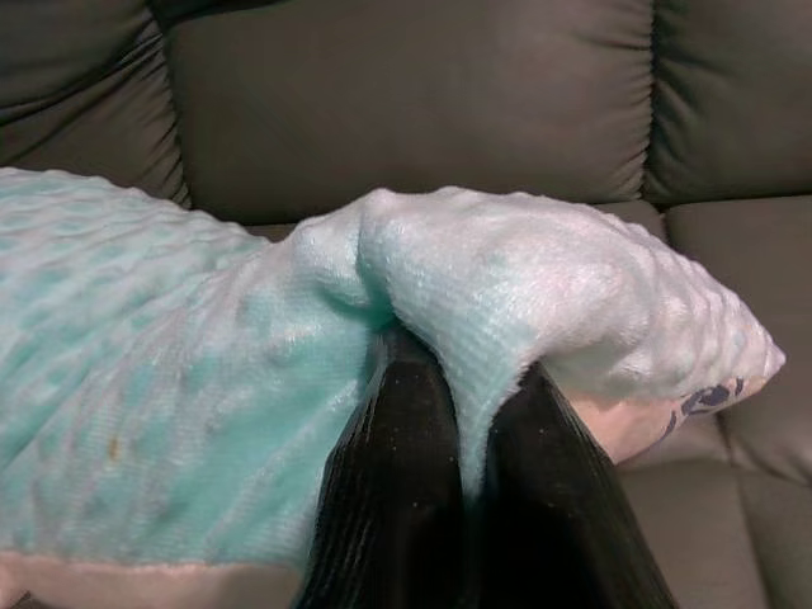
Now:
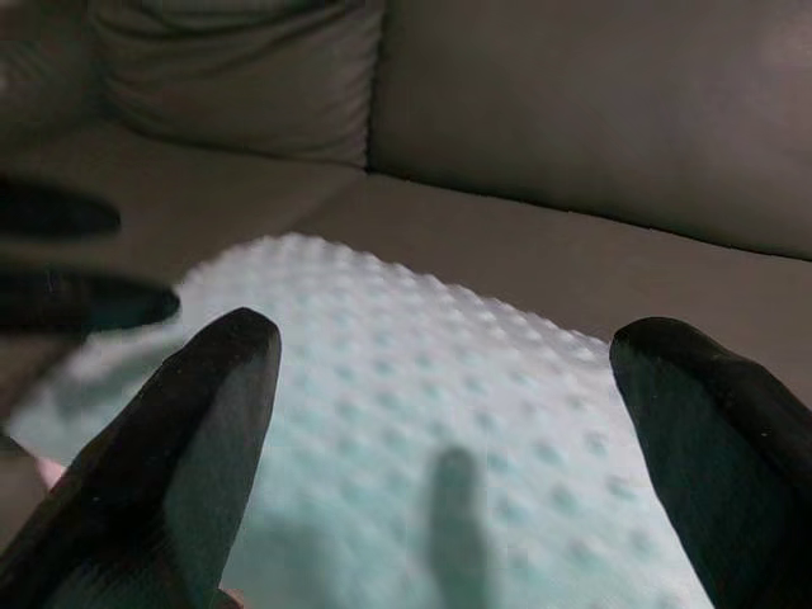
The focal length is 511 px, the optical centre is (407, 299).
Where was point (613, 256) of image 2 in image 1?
hidden
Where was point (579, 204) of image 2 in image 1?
hidden
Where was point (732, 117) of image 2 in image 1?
[484, 106]
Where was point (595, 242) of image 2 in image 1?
hidden
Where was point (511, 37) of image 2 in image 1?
[287, 74]
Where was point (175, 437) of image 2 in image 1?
on the gripper
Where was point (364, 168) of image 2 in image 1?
hidden
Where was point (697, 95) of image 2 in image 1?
[451, 94]
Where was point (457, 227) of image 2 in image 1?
hidden
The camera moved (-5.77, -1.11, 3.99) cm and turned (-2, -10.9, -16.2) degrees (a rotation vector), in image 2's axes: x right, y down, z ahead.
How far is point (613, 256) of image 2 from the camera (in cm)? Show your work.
Match in image 1: hidden, so can't triangulate
Depth by eye ≈ 45.6 cm
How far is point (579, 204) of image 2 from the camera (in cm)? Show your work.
Match in image 1: hidden, so can't triangulate
Depth by eye ≈ 52.4 cm
